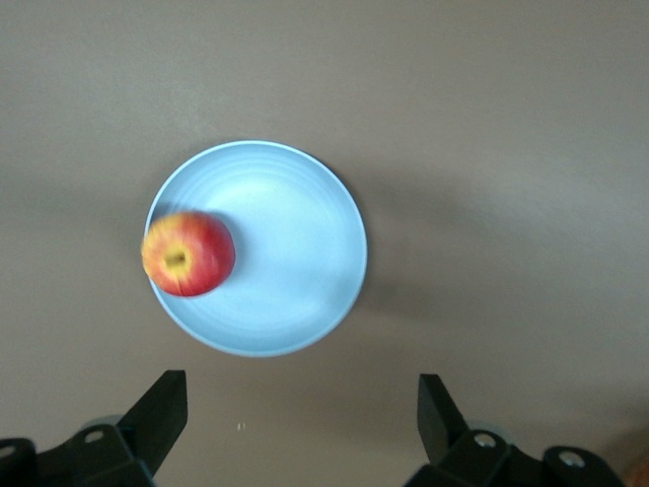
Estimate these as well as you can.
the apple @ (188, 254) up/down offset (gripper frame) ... up by 4.3 cm
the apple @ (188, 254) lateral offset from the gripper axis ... left by 10.5 cm
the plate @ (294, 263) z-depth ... 37.5 cm
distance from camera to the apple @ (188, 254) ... 32.2 cm
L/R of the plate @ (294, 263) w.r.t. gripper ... left
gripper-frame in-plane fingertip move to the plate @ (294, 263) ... left by 2.2 cm and up by 2.9 cm
